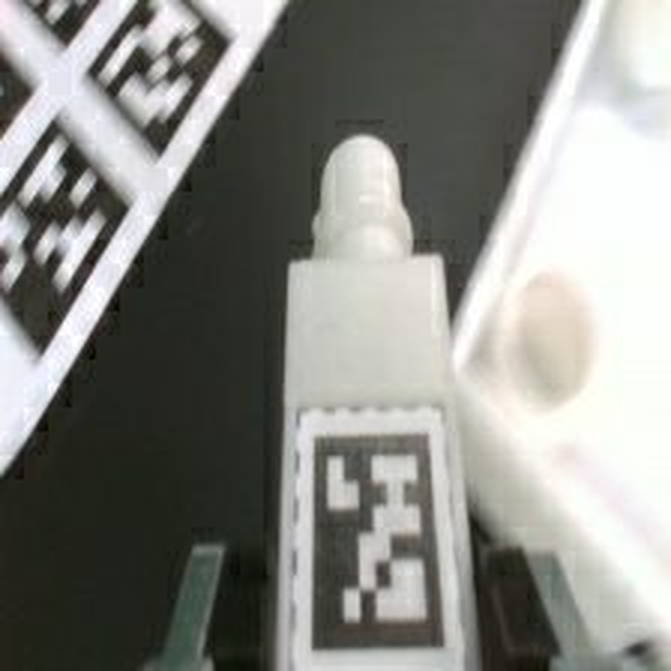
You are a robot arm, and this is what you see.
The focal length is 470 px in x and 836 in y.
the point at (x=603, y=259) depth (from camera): 7.3in
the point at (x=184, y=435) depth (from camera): 6.7in
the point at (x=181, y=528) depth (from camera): 6.4in
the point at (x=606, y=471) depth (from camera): 6.5in
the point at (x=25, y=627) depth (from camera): 6.2in
